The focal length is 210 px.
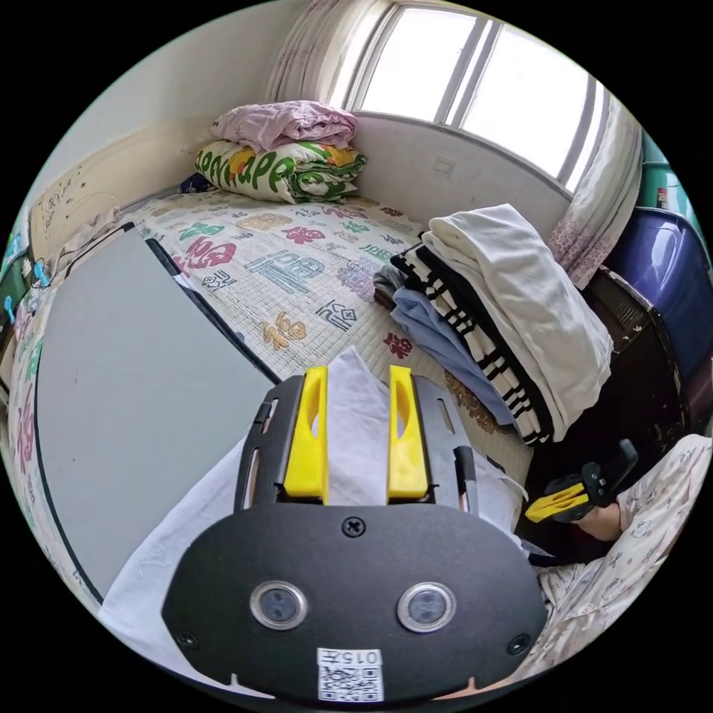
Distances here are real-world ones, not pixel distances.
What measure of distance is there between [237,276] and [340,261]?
354 mm

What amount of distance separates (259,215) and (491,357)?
3.978ft

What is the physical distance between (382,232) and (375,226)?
0.109 m

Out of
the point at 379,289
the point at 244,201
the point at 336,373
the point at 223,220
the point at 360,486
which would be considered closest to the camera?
the point at 360,486

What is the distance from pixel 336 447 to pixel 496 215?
2.072ft

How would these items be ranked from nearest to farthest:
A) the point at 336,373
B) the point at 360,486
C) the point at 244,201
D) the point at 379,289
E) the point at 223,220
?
the point at 360,486
the point at 336,373
the point at 379,289
the point at 223,220
the point at 244,201

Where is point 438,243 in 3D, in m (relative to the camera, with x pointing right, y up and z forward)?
(0.154, 0.237, 0.352)

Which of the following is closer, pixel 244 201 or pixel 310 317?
pixel 310 317

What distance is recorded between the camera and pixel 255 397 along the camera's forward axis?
0.317 m

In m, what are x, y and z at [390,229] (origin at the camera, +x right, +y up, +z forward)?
(0.183, 0.814, 1.104)

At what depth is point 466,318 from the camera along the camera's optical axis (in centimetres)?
39.3

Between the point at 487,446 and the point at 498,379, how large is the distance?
0.153 meters

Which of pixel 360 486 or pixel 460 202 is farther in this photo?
pixel 460 202

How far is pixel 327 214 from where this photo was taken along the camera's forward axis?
3.445ft

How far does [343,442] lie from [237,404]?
183 mm

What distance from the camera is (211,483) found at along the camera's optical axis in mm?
222

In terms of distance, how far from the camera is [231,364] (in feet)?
1.118

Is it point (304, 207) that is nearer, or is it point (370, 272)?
point (370, 272)

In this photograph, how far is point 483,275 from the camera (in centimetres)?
34.6

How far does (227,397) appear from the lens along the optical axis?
0.997ft

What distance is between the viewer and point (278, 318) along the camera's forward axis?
45.4cm

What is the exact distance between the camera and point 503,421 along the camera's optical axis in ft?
1.370

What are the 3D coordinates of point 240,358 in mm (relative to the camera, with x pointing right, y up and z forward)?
(-223, 12, 353)
